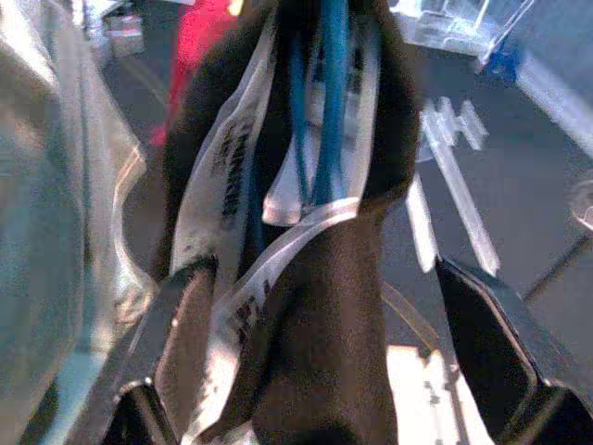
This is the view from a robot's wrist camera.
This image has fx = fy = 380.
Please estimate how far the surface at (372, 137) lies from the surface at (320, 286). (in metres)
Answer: Approximately 0.046 metres.
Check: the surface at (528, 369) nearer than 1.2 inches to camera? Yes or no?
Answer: No.
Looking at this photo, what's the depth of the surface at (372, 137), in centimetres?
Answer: Approximately 11.0 centimetres.
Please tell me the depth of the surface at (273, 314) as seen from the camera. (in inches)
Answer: Approximately 4.0 inches.
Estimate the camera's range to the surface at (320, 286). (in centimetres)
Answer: Approximately 9.6 centimetres.
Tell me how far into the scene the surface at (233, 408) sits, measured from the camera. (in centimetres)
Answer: Approximately 10.6 centimetres.
